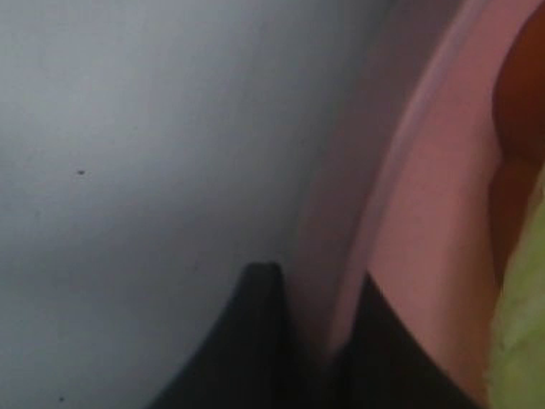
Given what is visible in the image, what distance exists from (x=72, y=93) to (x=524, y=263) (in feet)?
0.394

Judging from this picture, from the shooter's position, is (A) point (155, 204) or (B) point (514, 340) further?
(A) point (155, 204)

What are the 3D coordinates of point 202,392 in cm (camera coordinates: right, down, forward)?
(-0.8, 2.0, 8.1)

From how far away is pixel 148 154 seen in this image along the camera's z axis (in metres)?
0.204

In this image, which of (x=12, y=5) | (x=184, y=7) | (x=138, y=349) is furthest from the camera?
(x=138, y=349)

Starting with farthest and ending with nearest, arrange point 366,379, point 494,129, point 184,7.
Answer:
1. point 184,7
2. point 494,129
3. point 366,379

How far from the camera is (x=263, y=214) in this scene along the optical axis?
230 mm

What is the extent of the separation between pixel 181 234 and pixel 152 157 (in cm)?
2.7

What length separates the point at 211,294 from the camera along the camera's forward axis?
0.755 feet

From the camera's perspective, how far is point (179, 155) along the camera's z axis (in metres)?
0.209

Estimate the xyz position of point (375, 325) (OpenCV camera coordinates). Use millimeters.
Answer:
(14, 16, 96)

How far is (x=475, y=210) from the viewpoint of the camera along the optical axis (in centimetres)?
13.7

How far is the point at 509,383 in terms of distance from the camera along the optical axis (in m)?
0.132

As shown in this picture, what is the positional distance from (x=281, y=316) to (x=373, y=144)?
0.028 metres

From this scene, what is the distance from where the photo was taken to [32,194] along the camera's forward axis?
190 mm

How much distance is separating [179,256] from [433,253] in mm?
102

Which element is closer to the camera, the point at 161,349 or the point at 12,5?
the point at 12,5

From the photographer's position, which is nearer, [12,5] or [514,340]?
[514,340]

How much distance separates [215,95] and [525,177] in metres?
0.105

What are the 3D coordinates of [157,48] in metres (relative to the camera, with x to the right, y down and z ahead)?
(-0.032, -0.043, 0.195)

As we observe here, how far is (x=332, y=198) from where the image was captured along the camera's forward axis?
0.326 ft

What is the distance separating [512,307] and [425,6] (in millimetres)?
60

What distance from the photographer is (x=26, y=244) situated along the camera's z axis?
7.64 inches
